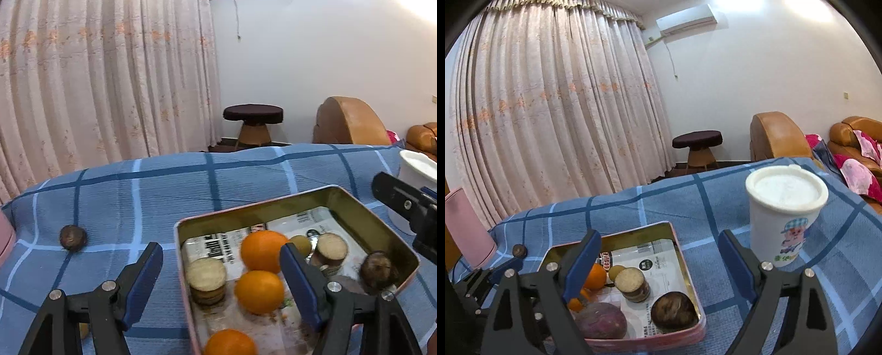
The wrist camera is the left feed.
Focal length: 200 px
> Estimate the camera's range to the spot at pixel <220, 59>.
Roughly 216.4 centimeters.
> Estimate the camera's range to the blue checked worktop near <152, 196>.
Roughly 25.2 centimeters.
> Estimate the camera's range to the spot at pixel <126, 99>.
Roughly 110.7 centimeters.
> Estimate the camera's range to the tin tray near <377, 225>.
Roughly 15.5 centimeters.
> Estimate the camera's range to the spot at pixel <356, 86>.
Roughly 172.1 centimeters.
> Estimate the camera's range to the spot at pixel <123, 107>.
Roughly 112.3 centimeters.
